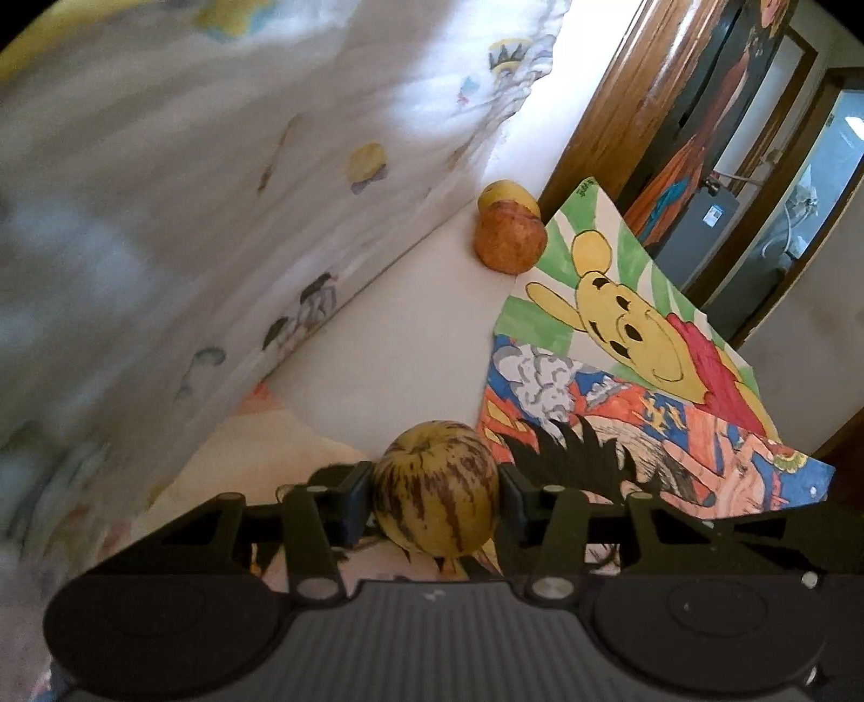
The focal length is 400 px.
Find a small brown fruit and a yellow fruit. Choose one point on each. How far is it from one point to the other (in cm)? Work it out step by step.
Small brown fruit: at (508, 237), depth ~ 30.6 cm
Yellow fruit: at (436, 476), depth ~ 12.4 cm
Gap across the image ~ 15.3 cm
Depth gap = 30.6 - 12.4 = 18.2 cm
Distance = sqrt(gap across the image**2 + depth gap**2) = sqrt(15.3**2 + 18.2**2) = 23.8 cm
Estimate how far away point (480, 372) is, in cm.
24.5
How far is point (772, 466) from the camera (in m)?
0.246
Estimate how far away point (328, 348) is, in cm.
21.1
